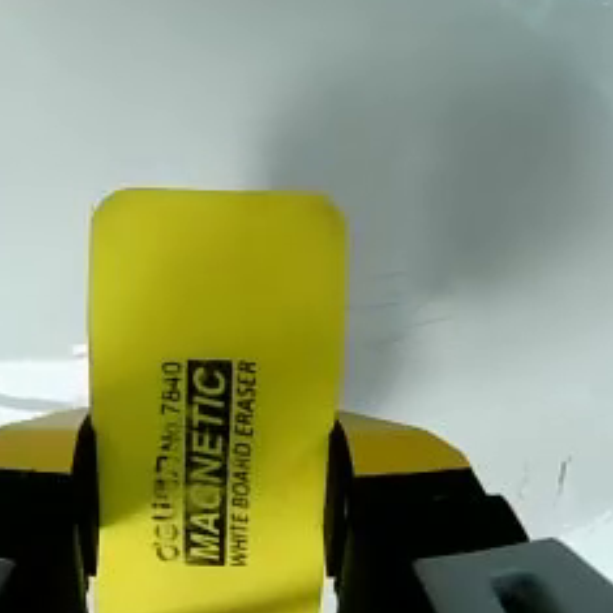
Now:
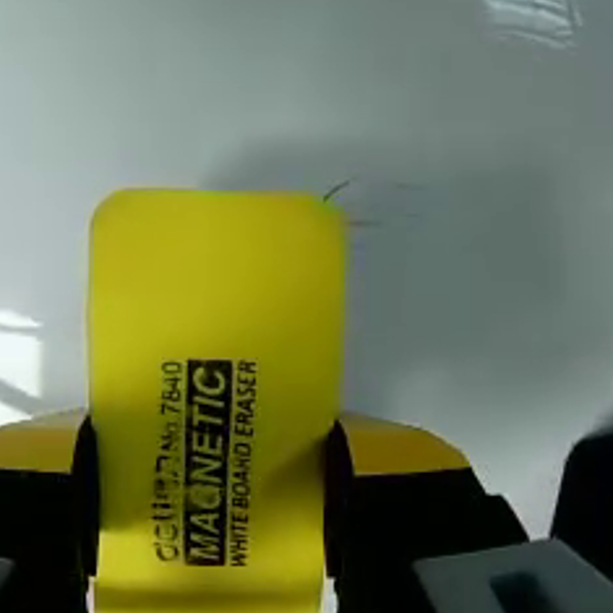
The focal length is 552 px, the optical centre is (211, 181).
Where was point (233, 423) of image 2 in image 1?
moved
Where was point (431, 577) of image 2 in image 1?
on the gripper
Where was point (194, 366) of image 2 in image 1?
moved
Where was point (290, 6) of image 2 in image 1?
hidden
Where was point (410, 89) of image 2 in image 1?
hidden
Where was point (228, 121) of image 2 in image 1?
out of view
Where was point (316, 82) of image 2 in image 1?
hidden
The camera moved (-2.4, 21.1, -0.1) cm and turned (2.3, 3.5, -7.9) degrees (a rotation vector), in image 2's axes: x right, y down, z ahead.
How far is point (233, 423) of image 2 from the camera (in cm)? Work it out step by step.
Match in image 1: it moved, so can't triangulate
Depth by eye ≈ 8.9 cm
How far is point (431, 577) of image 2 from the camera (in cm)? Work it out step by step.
Match in image 1: it moves with the camera, so can't triangulate
Depth by eye ≈ 4.8 cm
